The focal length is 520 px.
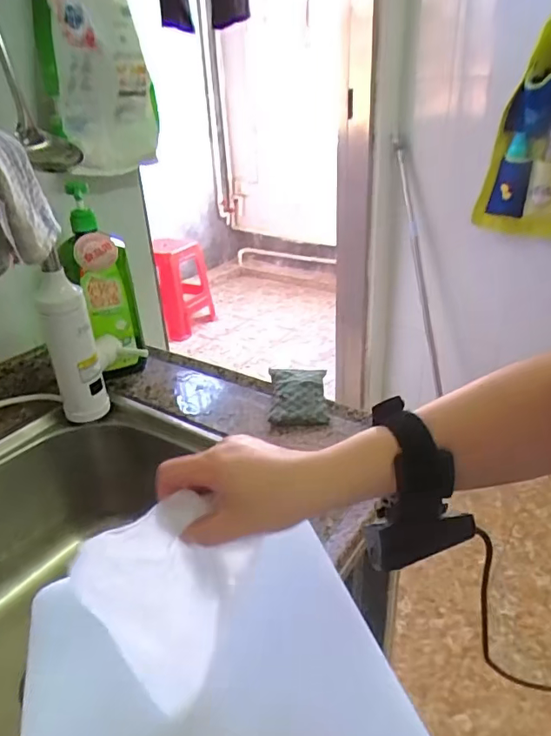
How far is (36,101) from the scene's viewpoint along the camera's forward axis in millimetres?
638

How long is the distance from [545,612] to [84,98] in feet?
4.65

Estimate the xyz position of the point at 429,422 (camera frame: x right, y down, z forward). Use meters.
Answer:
(0.102, 0.036, 0.346)

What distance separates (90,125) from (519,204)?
117.7 cm

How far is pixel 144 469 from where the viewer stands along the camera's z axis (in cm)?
72.5

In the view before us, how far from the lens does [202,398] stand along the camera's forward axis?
2.412 ft

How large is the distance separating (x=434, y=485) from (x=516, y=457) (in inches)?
2.12

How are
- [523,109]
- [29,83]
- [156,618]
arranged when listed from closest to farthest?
[156,618] → [29,83] → [523,109]

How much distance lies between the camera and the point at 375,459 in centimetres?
32.7

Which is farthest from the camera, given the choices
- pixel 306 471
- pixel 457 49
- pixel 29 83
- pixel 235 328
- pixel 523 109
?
pixel 235 328

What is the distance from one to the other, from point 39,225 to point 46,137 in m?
0.21

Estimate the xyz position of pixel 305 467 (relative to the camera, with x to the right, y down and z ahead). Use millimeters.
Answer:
(19, 63, 332)

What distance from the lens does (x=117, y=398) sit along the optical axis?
0.76m

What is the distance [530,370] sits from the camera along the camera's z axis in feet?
1.09

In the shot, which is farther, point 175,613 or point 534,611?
point 534,611

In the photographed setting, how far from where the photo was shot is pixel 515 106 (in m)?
1.21

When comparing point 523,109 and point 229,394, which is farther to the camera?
point 523,109

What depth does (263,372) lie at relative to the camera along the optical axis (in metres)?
2.42

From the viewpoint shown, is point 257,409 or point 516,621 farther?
point 516,621

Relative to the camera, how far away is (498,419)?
13.24 inches

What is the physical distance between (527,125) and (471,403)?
3.915 ft

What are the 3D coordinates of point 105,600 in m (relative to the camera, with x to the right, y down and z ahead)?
(-0.117, 0.161, 0.361)

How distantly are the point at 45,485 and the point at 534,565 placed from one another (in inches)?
49.65
